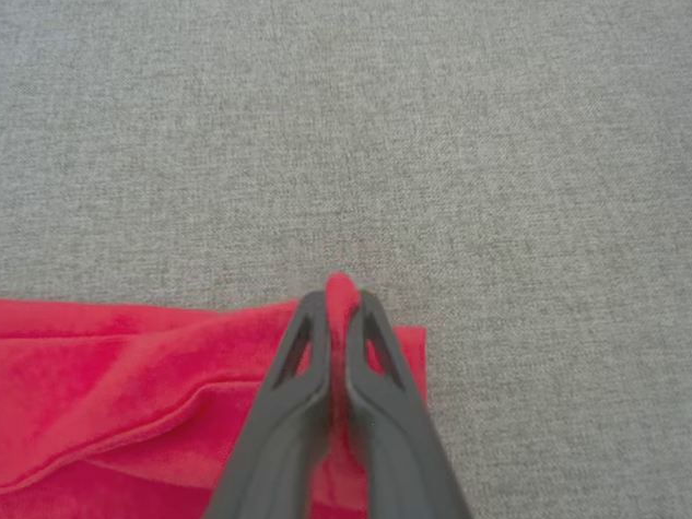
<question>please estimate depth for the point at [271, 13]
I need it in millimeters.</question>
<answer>~186mm</answer>
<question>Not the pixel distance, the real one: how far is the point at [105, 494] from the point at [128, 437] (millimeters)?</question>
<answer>~16mm</answer>
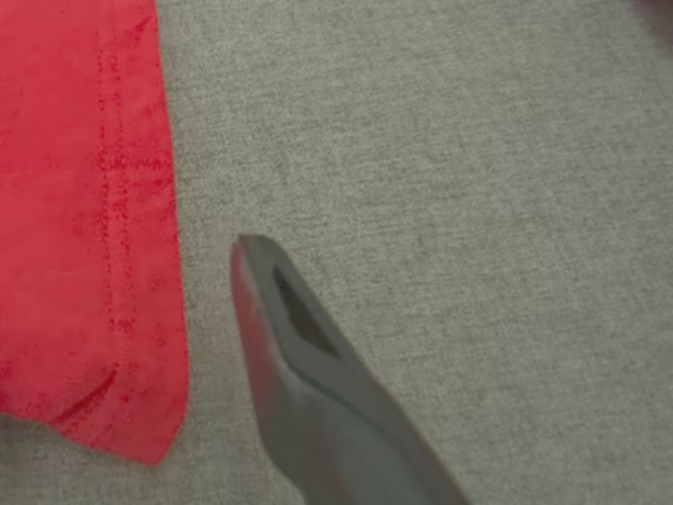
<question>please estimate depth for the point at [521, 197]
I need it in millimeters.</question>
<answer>~192mm</answer>
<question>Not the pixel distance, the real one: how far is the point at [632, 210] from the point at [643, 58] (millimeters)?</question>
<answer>~49mm</answer>
